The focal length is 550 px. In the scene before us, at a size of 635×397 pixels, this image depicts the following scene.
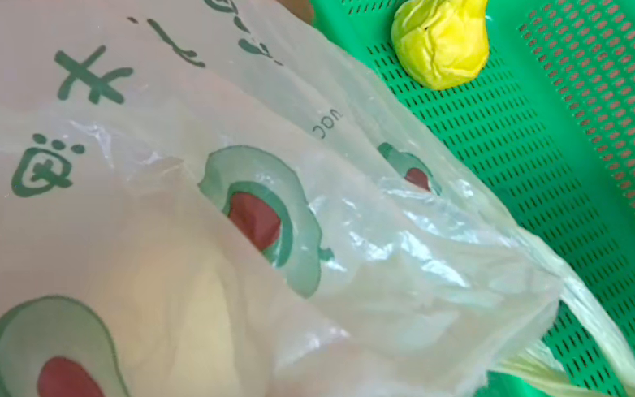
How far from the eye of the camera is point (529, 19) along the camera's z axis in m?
0.447

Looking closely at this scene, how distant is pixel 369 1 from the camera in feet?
1.251

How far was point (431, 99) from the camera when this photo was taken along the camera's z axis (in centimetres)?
40.9

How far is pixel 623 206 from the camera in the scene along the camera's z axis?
432 millimetres

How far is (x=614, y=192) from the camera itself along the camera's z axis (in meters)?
0.434

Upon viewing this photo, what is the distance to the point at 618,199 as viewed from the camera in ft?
1.420

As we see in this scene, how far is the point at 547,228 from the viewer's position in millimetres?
407

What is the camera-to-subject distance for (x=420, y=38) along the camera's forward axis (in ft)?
1.225

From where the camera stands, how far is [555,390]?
9.63 inches
